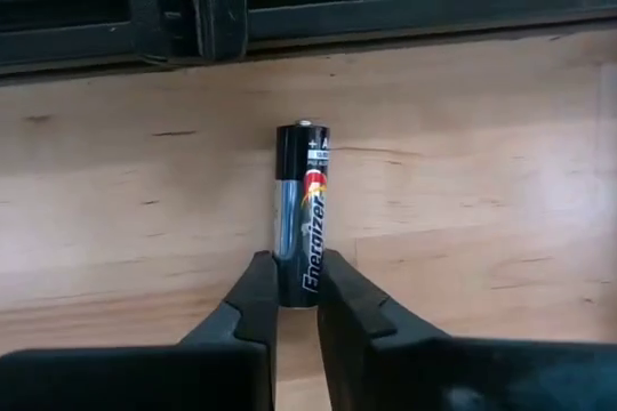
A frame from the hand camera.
<question>Roughly how long would you say the black battery is, in centimetres?</question>
<answer>4.7 cm or so.</answer>
<question>Looking at the picture, what's the actual width of the black battery, in centimetres?</question>
<answer>About 1.2 cm across.</answer>
<question>Find the distance between the black battery and the camera. Use centimetres.</question>
<answer>It's 9.3 cm away.</answer>
